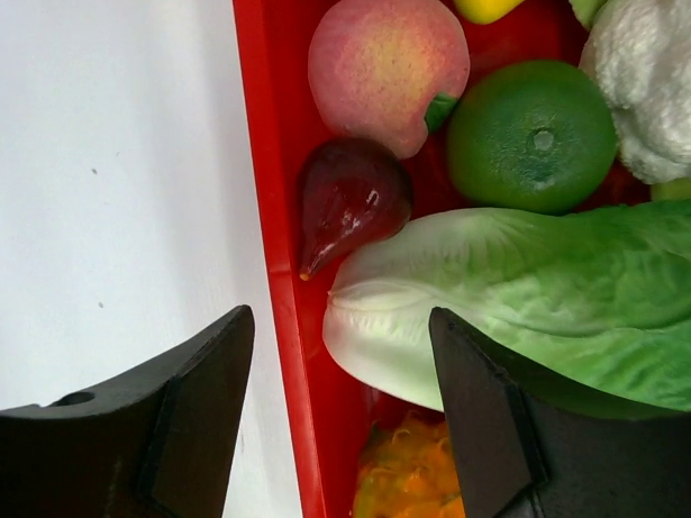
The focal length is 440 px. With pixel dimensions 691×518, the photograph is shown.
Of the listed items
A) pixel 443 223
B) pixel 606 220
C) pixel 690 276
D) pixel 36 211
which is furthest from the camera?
pixel 36 211

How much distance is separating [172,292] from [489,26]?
248 mm

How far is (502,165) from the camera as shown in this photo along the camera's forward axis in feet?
0.623

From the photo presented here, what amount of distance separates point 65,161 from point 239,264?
0.444 ft

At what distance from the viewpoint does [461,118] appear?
200 millimetres

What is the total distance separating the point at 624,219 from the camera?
6.76 inches

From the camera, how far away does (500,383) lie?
0.084m

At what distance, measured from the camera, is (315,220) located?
18.5cm

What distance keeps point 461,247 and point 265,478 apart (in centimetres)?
22.6

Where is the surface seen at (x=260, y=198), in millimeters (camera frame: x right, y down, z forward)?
(-37, -26, 189)

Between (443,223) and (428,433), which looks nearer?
(443,223)

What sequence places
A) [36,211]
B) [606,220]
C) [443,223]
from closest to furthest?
1. [606,220]
2. [443,223]
3. [36,211]

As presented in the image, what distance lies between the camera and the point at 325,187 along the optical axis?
18.3cm

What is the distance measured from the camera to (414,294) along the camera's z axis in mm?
184

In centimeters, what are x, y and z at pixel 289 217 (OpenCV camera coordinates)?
(-2.4, -1.8, 19.0)

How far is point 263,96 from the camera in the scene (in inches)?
7.12

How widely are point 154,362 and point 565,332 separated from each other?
13.6 centimetres

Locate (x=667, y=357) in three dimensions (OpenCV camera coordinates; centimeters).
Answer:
(11.2, 3.4, 14.9)

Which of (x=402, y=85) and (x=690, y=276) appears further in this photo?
(x=402, y=85)

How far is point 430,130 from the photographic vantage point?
0.207 meters

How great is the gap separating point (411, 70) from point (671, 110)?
0.105 m

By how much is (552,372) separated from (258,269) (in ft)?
0.697

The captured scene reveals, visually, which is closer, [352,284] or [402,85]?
[402,85]
